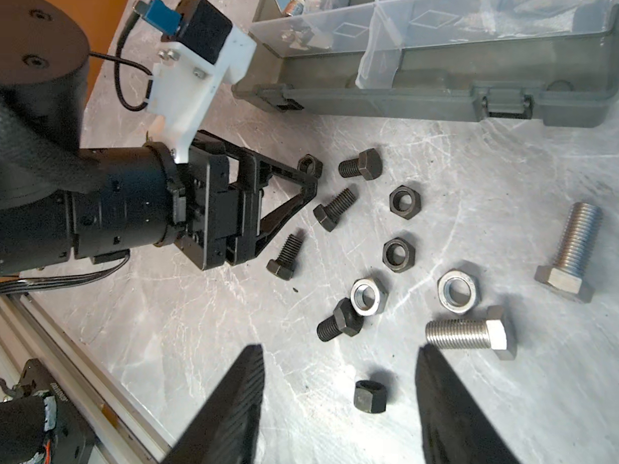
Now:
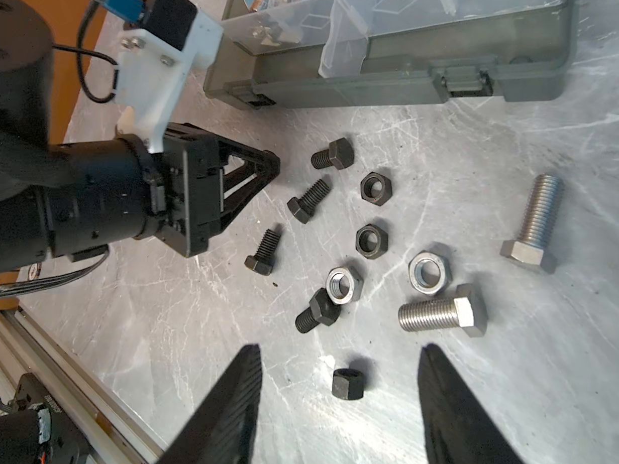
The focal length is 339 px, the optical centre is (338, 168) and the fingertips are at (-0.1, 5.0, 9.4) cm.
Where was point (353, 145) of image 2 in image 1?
[382, 156]
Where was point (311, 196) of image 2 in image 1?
[337, 204]
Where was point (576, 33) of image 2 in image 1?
out of view
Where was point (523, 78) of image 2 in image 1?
[569, 106]
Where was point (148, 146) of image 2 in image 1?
[174, 156]
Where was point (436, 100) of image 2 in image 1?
[471, 118]
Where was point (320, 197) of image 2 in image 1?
[346, 206]
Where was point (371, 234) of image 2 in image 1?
[398, 247]
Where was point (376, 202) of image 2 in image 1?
[405, 216]
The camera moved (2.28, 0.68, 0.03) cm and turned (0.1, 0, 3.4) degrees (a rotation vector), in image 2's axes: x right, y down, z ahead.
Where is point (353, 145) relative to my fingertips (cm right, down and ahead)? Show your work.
In image 1: (382, 156)
Lens distortion: small
Without the rotation = (382, 156) rotated by (-0.1, 0, -3.4) degrees = (381, 154)
Shift in x = 381 - 353 = 28 px
Pixels from centre = 381 - 338 = 43 px
Depth = (focal length * move right - pixels from centre * move ahead) / shift = (339 * 2.28 - 43 * 0.03) / 28 = (772.92 - 1.29) / 28 = 771.63 / 28 = 27.6 cm
Right of the camera = (x - centre x) * depth / focal length = (353 - 338) * 27.6 / 339 = 1.2 cm
Down from the camera = (y - centre y) * depth / focal length = (145 - 168) * 27.6 / 339 = -1.9 cm
From the fingertips = (right, down, depth) - fingertips = (1.2, -1.9, 27.6) - (-0.1, 5.0, 9.4) = (1.3, -6.9, 18.2) cm
Between the fingers? no
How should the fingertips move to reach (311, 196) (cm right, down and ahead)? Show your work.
In image 1: (337, 204)
Lens distortion: small
Without the rotation = (337, 204) rotated by (-0.1, 0, -3.4) degrees = (339, 205)
Shift in x = 339 - 311 = 28 px
Pixels from centre = 339 - 338 = 1 px
Depth = (focal length * move right - pixels from centre * move ahead) / shift = (339 * 2.28 - 1 * 0.03) / 28 = (772.92 - 0.03) / 28 = 772.89 / 28 = 27.6 cm
Right of the camera ~ -2.2 cm
Down from the camera ~ 2.1 cm
From the fingertips = (right, down, depth) - fingertips = (-2.2, 2.1, 27.6) - (-0.1, 5.0, 9.4) = (-2.1, -2.9, 18.2) cm
Between the fingers? no
